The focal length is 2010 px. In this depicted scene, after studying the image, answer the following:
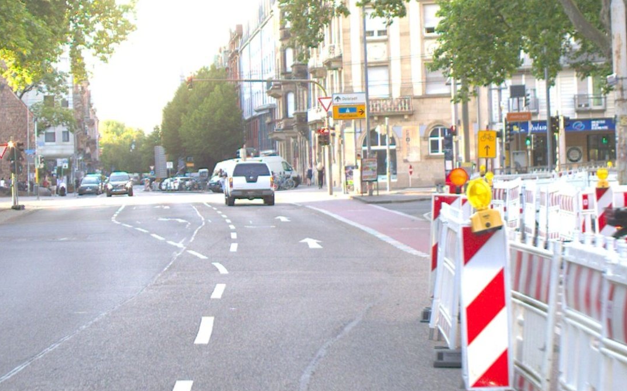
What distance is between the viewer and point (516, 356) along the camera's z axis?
12403 mm

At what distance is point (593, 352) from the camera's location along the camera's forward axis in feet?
35.8

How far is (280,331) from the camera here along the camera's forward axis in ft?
63.0

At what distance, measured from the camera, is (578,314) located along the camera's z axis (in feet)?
36.8

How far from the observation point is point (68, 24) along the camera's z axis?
79.5 metres

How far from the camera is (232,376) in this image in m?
15.0
